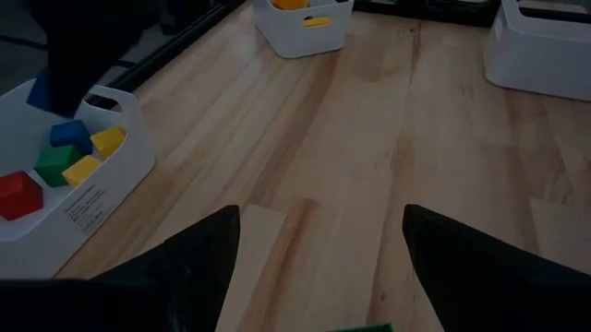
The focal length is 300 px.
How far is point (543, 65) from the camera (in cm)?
40.0
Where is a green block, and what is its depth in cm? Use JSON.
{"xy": [58, 158], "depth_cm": 29.7}
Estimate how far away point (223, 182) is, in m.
0.32
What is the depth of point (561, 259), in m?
0.26
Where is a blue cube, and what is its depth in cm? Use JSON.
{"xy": [70, 134], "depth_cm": 31.9}
